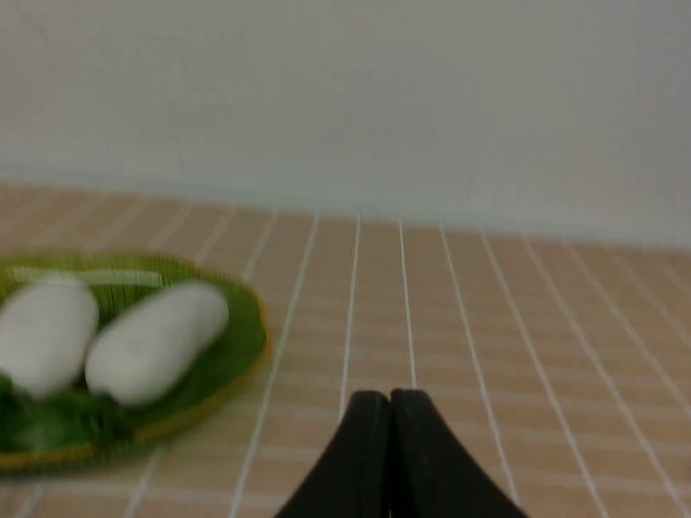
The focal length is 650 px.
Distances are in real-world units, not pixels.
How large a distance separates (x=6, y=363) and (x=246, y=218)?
0.920 ft

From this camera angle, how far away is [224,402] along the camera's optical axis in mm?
339

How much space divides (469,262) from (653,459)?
0.724 feet

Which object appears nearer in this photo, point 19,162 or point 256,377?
point 256,377

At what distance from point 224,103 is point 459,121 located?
0.716 ft

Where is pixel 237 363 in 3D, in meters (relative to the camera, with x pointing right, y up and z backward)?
(-0.059, -0.057, -0.359)

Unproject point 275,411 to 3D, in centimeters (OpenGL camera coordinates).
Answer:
(-3.7, -8.1, -34.7)

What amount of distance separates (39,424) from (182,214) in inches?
11.19

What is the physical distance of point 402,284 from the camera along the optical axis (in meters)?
0.48

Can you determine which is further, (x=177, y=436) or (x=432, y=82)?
(x=432, y=82)

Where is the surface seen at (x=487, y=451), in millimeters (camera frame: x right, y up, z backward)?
(74, -100, -336)

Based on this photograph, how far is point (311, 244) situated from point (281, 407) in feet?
0.66

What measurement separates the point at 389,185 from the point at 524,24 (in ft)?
0.61

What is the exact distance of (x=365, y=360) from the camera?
39.9 centimetres

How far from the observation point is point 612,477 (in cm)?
32.7

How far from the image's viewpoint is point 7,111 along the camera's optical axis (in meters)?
0.64

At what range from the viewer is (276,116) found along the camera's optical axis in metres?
0.62

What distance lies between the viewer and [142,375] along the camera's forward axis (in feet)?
1.00

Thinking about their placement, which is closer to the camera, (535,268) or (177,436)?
(177,436)

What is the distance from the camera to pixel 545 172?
24.24 inches

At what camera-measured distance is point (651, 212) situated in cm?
62.6
